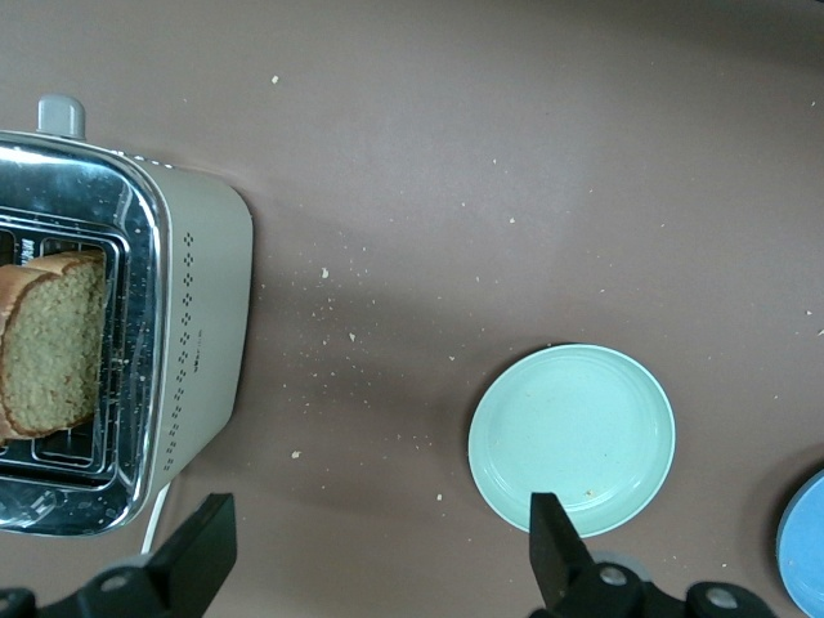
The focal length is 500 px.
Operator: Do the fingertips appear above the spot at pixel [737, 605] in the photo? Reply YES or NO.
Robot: YES.
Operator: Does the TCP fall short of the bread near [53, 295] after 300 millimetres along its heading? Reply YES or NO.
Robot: NO
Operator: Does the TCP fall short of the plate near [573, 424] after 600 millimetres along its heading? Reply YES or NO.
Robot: NO
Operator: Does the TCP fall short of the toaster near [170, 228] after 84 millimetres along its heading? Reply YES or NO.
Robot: YES
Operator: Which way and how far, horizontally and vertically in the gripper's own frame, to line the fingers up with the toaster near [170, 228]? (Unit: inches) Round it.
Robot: Move 5 inches left and 4 inches up.
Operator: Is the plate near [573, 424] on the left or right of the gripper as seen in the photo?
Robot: Confirmed: right.
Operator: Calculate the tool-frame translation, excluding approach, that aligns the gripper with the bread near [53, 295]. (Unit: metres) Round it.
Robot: You'd move 0.19 metres left and 0.06 metres up.
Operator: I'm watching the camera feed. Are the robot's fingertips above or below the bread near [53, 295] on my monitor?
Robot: In the frame, the robot's fingertips are below the bread near [53, 295].
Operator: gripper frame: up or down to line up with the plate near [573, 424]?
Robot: Shift down.
